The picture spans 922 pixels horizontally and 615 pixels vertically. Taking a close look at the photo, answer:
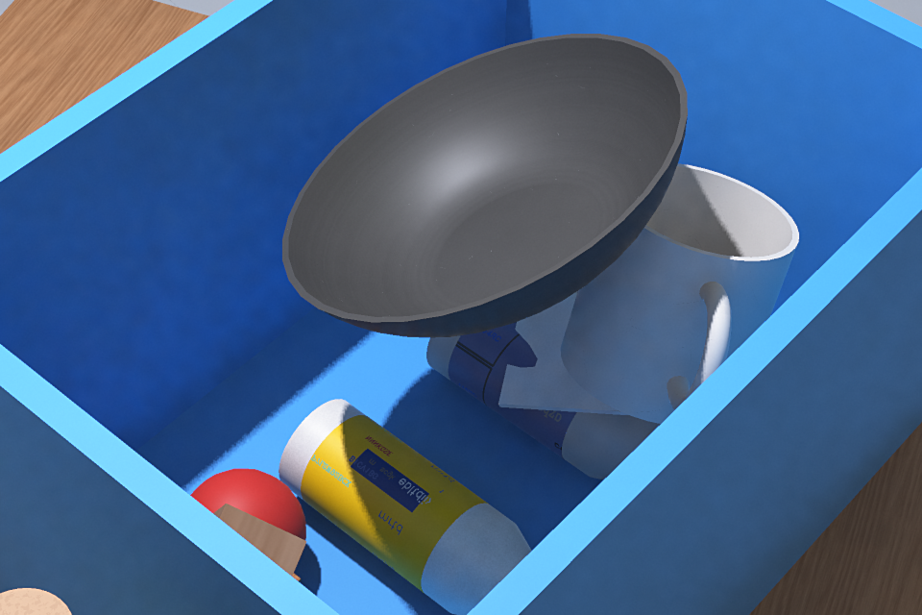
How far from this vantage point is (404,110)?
2.712 ft

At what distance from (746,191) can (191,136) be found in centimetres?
25.4

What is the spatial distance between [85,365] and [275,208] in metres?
0.125

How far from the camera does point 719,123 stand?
895 mm

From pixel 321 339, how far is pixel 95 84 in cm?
25.4

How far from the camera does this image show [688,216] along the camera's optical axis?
83.3cm

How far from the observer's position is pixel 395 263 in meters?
0.795

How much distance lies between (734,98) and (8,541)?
403mm

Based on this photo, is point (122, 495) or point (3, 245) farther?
point (3, 245)

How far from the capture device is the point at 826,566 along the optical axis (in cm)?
86.1

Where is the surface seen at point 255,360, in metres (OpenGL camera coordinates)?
(-0.108, -0.028, -0.940)

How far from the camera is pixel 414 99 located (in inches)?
32.56

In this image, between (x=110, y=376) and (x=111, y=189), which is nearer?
(x=111, y=189)

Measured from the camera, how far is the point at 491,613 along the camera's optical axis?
1.929 ft

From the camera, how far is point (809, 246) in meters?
0.903

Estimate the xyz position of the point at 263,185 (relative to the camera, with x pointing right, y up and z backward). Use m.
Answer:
(-0.096, 0.059, -0.867)

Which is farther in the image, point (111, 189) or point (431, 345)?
point (431, 345)
